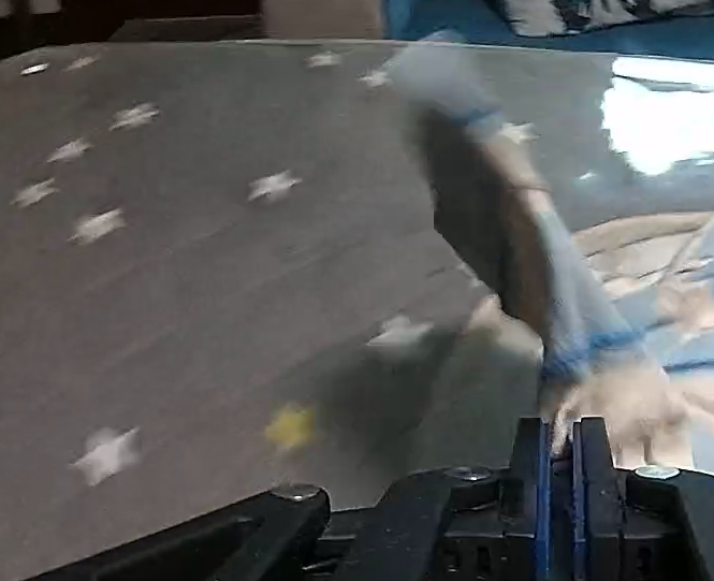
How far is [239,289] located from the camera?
0.36m

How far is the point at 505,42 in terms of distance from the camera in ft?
4.11

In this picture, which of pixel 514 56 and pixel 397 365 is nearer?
pixel 397 365

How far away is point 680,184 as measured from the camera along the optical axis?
1.278ft

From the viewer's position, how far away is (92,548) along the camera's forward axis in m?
0.27

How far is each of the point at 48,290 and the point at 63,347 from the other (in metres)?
0.04

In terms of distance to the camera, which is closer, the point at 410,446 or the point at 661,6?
the point at 410,446

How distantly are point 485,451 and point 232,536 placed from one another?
0.631 feet

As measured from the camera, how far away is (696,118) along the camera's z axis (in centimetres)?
43.9

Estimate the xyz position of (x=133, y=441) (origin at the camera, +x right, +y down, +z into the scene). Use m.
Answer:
(-0.089, 0.058, 0.301)

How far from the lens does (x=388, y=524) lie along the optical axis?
94mm

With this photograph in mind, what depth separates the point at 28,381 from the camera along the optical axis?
0.33 metres

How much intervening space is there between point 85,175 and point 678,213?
0.33 metres

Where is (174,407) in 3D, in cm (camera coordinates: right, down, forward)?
(-7.4, 4.6, 31.2)

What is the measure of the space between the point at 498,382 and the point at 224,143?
24.4 centimetres

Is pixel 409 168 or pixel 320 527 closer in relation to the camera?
pixel 320 527

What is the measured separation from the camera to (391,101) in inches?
18.96
